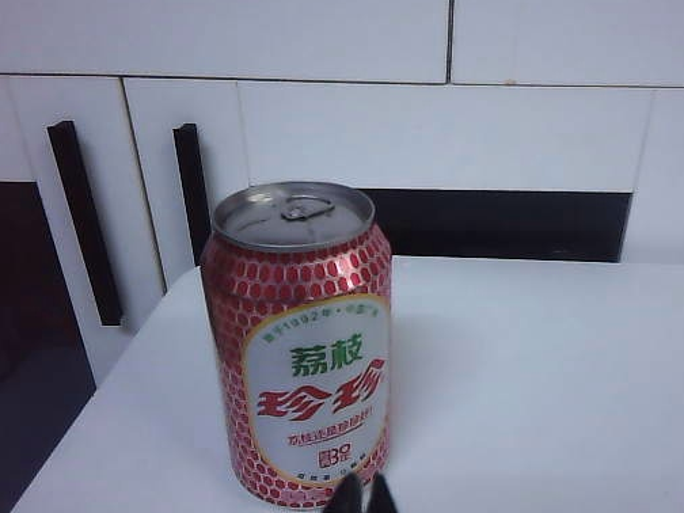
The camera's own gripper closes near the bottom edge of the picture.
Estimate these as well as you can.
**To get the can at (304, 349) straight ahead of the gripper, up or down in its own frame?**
In gripper coordinates, the vertical direction toward the can at (304, 349) is down.

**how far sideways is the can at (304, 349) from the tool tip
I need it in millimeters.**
30 mm to the left to line up with the can at (304, 349).

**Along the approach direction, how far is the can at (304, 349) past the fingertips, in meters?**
0.090 m ahead.

